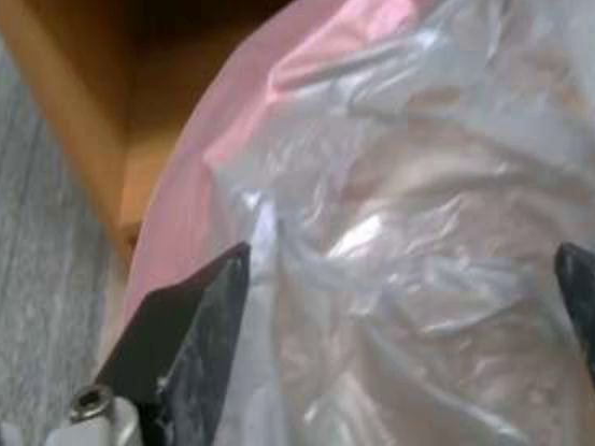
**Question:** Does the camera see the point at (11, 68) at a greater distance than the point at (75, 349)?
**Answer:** Yes

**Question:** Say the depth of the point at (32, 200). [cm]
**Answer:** 59.7

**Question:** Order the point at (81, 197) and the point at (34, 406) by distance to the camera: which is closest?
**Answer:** point at (34, 406)

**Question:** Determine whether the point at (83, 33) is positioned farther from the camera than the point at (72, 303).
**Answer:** No

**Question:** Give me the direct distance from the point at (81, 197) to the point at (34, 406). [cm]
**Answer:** 18.3

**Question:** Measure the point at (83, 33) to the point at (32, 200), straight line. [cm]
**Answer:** 21.0

